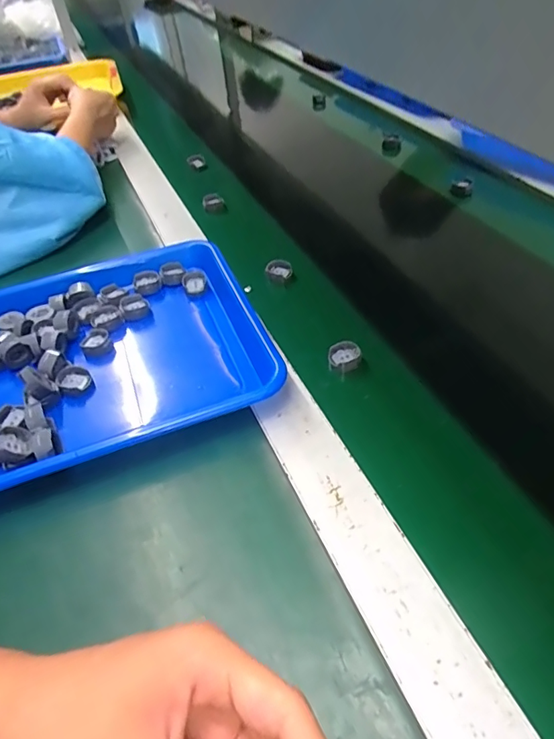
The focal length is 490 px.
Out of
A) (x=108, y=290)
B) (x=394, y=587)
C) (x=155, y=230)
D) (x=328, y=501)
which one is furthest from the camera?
(x=155, y=230)

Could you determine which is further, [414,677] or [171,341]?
[171,341]

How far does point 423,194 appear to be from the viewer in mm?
1260

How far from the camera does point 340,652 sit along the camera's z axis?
0.268 meters

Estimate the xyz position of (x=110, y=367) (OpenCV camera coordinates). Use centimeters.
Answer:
(-15.3, -0.2, 44.7)

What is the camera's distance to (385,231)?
4.599 ft

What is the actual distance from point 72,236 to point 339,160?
0.907 metres

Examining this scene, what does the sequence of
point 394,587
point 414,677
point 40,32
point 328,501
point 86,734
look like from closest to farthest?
point 86,734, point 414,677, point 394,587, point 328,501, point 40,32

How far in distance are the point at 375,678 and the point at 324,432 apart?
6.44 inches

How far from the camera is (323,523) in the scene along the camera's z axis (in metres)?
0.322

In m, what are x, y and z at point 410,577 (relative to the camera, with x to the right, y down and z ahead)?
(0.080, 0.125, 0.293)

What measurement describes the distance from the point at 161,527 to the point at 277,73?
127.1 centimetres

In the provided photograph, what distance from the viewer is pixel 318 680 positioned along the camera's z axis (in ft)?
0.857

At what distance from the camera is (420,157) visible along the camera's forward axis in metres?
1.200

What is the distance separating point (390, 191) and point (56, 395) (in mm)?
1110

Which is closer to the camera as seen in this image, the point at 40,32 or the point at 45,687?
the point at 45,687

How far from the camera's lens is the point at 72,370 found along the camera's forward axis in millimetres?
423

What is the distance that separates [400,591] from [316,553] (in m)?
0.054

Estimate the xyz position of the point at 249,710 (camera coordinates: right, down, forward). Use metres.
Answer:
(-0.010, 0.124, 0.176)

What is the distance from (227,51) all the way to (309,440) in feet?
4.624

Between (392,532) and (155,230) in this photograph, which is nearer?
(392,532)

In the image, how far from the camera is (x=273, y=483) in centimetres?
34.6

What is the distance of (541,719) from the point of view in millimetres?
665
